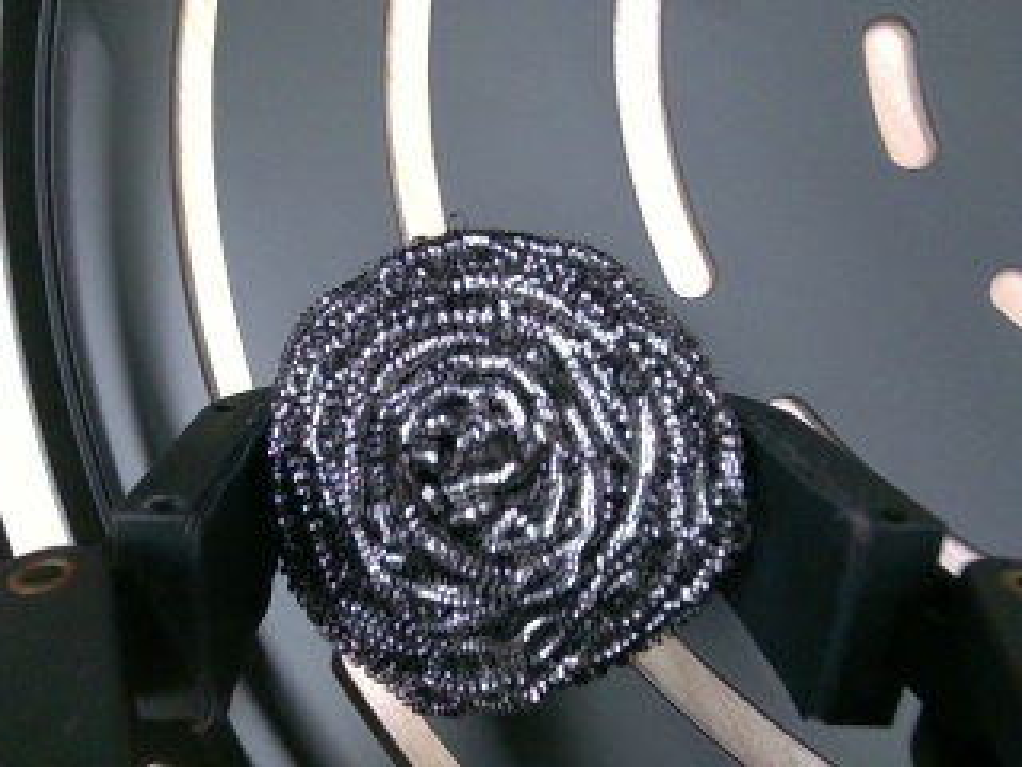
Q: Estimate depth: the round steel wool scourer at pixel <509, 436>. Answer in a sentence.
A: The round steel wool scourer at pixel <509, 436> has a depth from the camera of 64 millimeters.
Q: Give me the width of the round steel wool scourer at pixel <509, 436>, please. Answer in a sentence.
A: Measured across, the round steel wool scourer at pixel <509, 436> comes to 47 millimeters.
